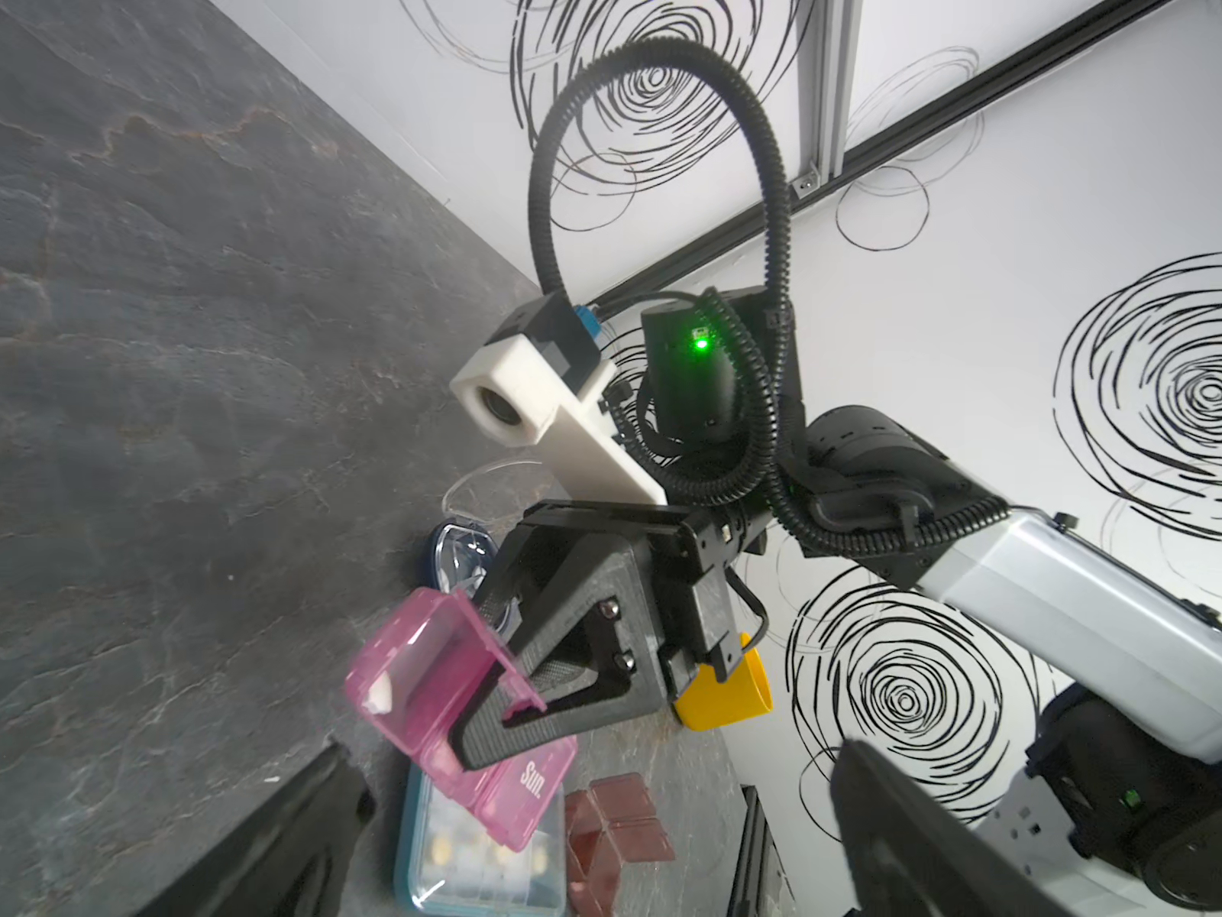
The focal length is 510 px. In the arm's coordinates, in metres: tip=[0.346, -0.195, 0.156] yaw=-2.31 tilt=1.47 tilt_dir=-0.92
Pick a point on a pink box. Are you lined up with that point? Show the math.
Pink box: at (418, 670)
Going straight down, the gripper lands at: (117, 881)
Offset right in the image ≈ 0.012 m
Offset up in the image ≈ 0.042 m
Image right, in the arm's axes = (cos(yaw), sin(yaw)) = (cos(-2.31), sin(-2.31)) = (-0.674, -0.739)
Image up, in the arm's axes = (-sin(yaw), cos(yaw)) = (0.739, -0.674)
Move = offset right × image right + offset up × image up = 0.012 × (-0.674, -0.739) + 0.042 × (0.739, -0.674) = (0.023, -0.037) m
Target = tip + move = (0.346, -0.195) + (0.023, -0.037) = (0.369, -0.232) m
Distance to move = √(0.023² + (-0.037)²) = 0.044 m
Lined up (within 0.02 m)? 0.044 ≥ 0.02, so no
